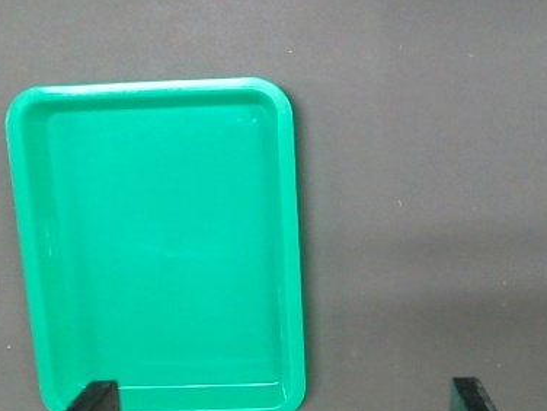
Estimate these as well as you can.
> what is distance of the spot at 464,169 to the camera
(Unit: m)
Somewhere near 0.527 m.
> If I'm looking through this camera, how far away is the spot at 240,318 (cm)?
The spot at 240,318 sits about 57.5 cm away.
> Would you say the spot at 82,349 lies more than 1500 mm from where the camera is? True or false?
false
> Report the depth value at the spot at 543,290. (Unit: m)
Around 0.538 m.
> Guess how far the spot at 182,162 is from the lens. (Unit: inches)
About 21.8 in.
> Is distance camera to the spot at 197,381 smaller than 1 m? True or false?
true
